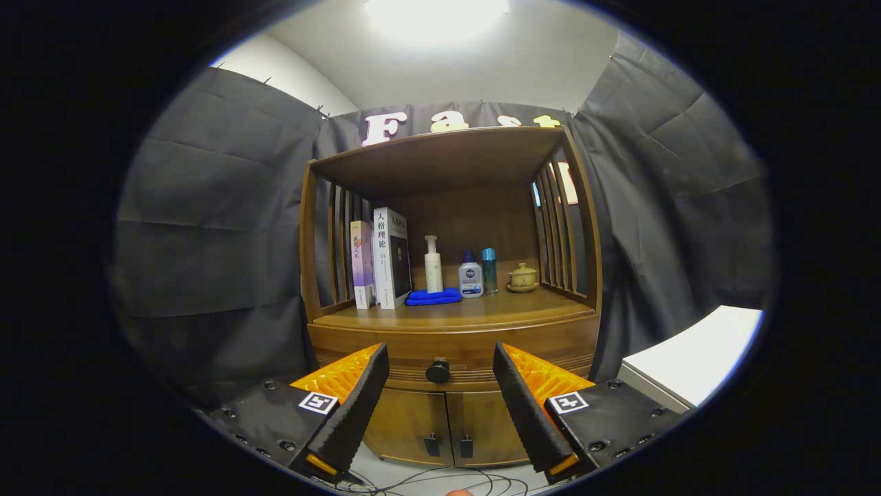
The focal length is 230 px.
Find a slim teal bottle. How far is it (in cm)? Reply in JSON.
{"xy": [487, 255], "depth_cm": 58.3}
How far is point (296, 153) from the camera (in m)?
0.935
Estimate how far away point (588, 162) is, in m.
1.141
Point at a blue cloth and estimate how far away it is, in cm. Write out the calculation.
Pixel: (420, 298)
Edge pixels: (408, 299), (460, 294)
Size in the image = √((460 − 408)² + (299 − 294)²) = 52 px
Physical size ≈ 12.8 cm
Depth = focal length × physical size / size in the image = 230 × 12.8 / 52 = 56.6 cm
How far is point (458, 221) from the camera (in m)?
0.700
